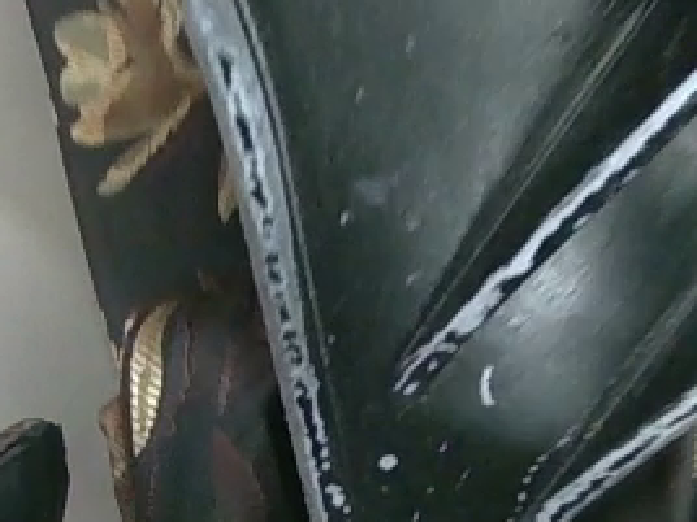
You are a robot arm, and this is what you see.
How far is it from the spot at pixel (209, 3) over to the spot at pixel (604, 307)? I need it in centimetres. No need to be exact. Reply in plain English. Best guess: 5 cm.
What's the range from the camera to the spot at pixel (284, 494)? I need it in centimetres. No need to be exact. Reply in plain English. 11 cm from the camera.
Range to the spot at pixel (370, 6)? I need it in centimetres. No need to be exact. Reply in plain English. It's 8 cm away.
Can you tell how much farther the camera is from the spot at pixel (604, 307) than from the spot at pixel (209, 3)? I need it in centimetres. No need to be exact. Reply in plain English. Close to 2 cm.
Say the depth of the spot at pixel (680, 105). I need it in centimetres. No need to be exact. Reply in plain English. Maybe 8 cm.
Which one's nearer, the spot at pixel (391, 453) or the spot at pixel (157, 118)? Reply in plain English. I'd say the spot at pixel (391, 453).
Say how far the spot at pixel (370, 6) is from the spot at pixel (680, 105). I need it in centimetres. No need to be exact. Reply in plain English. Somewhere around 3 cm.
Quick check: how far is the spot at pixel (284, 494) from the spot at pixel (157, 118)? I need it in centimetres. No need to be exact. Reply in plain English. 7 cm or so.
